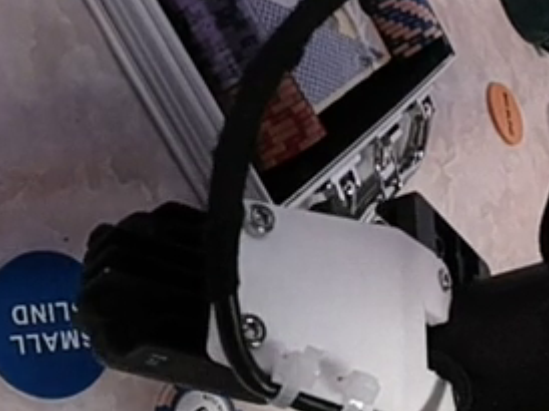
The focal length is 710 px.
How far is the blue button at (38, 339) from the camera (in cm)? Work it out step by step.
Actual span ≈ 4.8 cm
Opposite edges: (20, 254), (51, 397)
Span in the image = √((51 − 20)² + (397 − 254)²) = 146 px
Distance = focal length × actual span ÷ span in the image = 710 × 4.8 ÷ 146 = 23.3 cm
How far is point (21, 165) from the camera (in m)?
0.234
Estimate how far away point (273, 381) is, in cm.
13.3
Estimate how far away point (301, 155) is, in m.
0.285
